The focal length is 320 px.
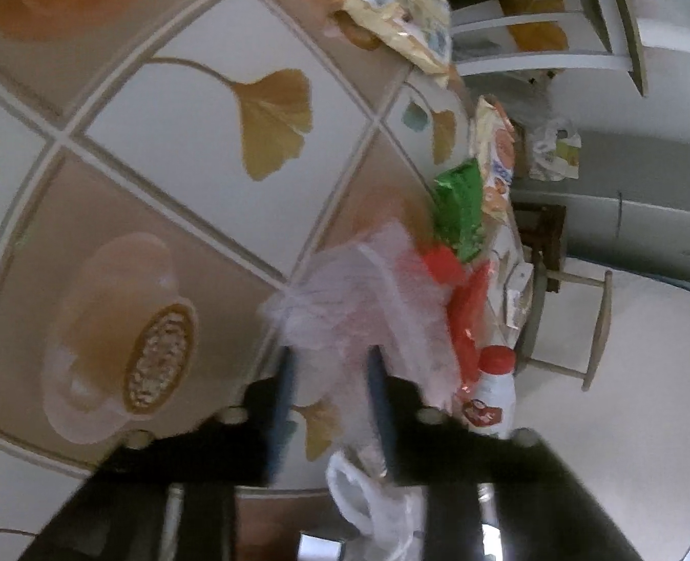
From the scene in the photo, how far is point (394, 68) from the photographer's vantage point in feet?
0.489

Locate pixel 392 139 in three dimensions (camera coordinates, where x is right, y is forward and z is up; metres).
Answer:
(0.026, 0.154, 0.074)

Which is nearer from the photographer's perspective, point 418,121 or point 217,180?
point 217,180

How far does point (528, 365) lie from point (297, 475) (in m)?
1.192

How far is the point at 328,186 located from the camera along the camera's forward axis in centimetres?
12.8

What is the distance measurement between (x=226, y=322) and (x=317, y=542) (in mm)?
123

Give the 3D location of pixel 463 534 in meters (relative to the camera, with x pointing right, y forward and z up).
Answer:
(0.025, 0.045, -0.051)

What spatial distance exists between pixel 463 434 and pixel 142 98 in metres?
0.133

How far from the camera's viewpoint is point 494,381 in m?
0.280

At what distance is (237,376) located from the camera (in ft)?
0.357

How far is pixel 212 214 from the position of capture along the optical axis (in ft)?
0.309

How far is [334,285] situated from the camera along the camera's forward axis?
0.423 feet

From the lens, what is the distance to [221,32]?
0.262 feet

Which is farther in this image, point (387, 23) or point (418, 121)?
point (418, 121)

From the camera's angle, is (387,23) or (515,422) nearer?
(387,23)

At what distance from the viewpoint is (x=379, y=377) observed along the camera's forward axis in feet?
0.325

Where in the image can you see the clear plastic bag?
(368, 306)

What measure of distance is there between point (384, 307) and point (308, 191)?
57 millimetres
